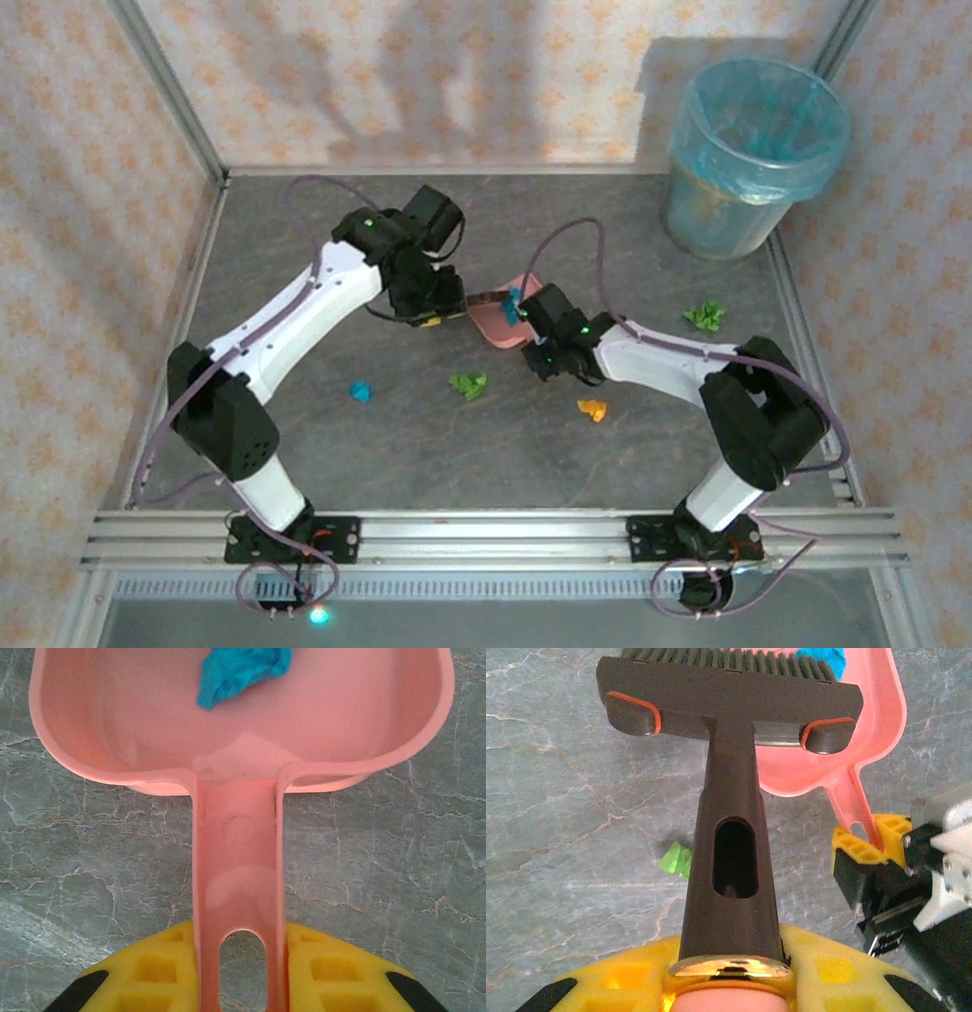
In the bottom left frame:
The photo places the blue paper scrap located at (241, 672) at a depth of 11.9 cm.
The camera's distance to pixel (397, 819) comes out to 13.5 cm.
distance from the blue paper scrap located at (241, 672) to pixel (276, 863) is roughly 8.0 cm
